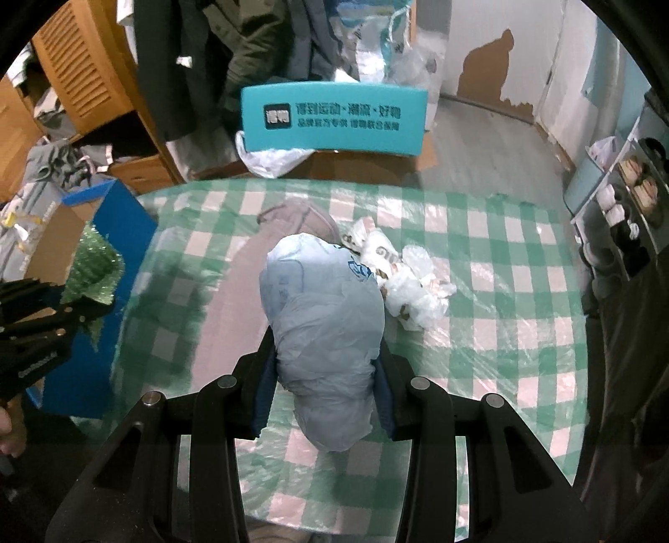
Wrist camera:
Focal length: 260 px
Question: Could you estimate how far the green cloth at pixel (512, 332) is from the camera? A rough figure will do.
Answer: Approximately 23 centimetres.

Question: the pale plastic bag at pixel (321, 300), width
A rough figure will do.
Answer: Approximately 4 centimetres.

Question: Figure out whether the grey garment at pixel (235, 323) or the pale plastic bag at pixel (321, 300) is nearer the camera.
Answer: The pale plastic bag.

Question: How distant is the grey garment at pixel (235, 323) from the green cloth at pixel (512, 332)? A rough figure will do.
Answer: Approximately 29 centimetres.

